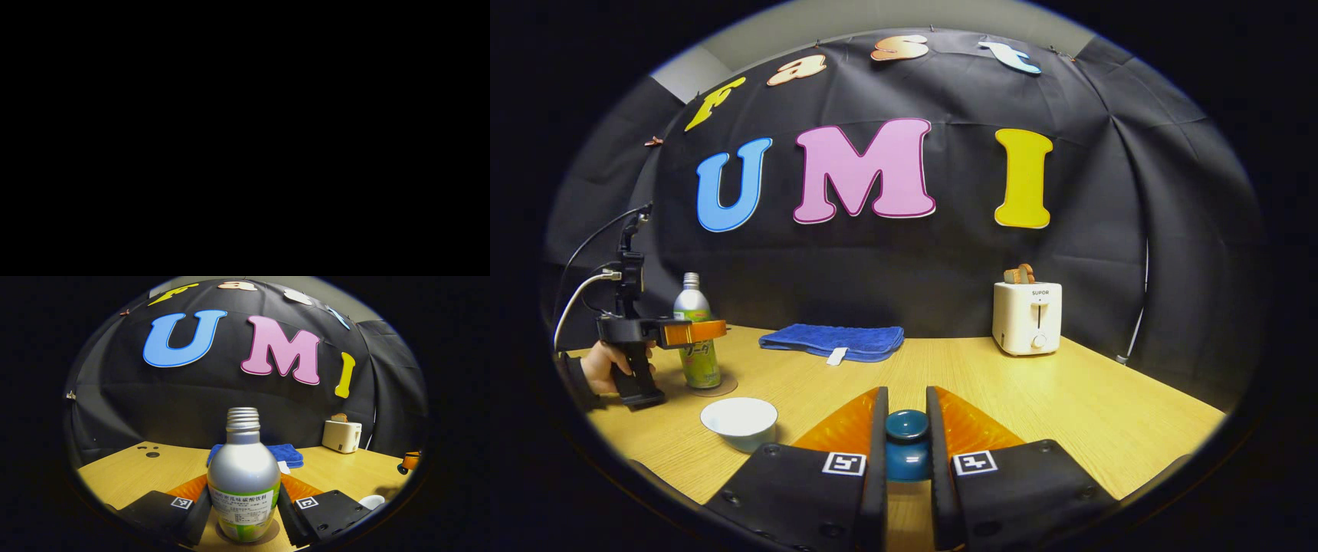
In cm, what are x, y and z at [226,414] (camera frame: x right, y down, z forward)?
(-5.8, -0.6, 39.2)

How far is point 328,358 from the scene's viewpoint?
390 mm

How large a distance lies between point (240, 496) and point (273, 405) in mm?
375

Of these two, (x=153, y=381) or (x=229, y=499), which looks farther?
(x=153, y=381)

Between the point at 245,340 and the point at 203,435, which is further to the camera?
the point at 203,435

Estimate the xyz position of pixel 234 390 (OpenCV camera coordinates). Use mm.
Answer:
(-31, -91, 371)

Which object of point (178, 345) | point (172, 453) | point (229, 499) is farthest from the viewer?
point (172, 453)

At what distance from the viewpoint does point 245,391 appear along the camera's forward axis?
0.38 m

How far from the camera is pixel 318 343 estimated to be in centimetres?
36.2

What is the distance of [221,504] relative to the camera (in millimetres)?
72

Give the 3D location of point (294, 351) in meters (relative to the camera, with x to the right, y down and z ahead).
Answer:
(0.182, -0.261, 0.354)

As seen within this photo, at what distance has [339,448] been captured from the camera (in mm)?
417

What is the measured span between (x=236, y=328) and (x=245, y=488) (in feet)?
1.49

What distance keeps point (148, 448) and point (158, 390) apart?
0.25m

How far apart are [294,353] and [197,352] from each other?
32.7 cm

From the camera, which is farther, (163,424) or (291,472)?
(163,424)

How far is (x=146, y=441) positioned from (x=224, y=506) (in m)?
0.55

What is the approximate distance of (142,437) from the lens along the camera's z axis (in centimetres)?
37.5

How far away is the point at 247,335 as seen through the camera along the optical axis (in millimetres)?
320

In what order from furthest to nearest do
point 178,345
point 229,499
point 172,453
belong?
point 172,453
point 178,345
point 229,499

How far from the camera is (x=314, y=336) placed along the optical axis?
348 mm

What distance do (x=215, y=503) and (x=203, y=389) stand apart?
0.34 m

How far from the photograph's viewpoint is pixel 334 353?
15.26 inches
